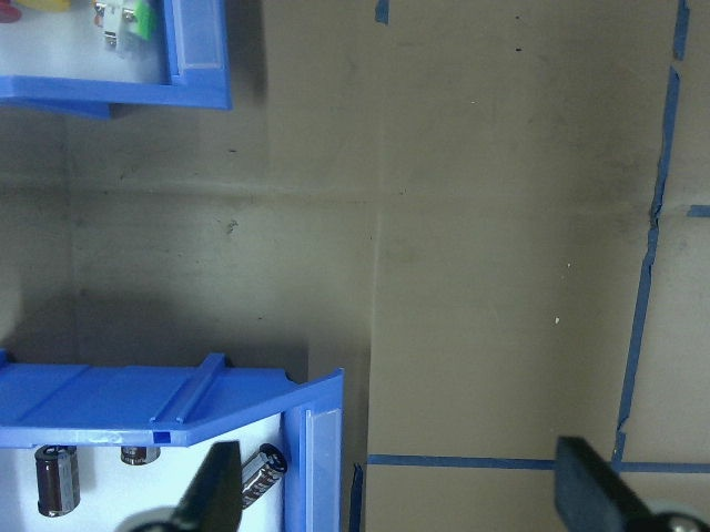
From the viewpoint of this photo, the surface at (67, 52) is thirty-eight centimetres away.
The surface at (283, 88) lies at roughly forty-one centimetres from the camera.
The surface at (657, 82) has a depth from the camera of forty-one centimetres.
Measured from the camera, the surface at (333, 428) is thirty-nine centimetres away.
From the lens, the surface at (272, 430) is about forty-three centimetres away.
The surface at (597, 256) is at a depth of forty-four centimetres.
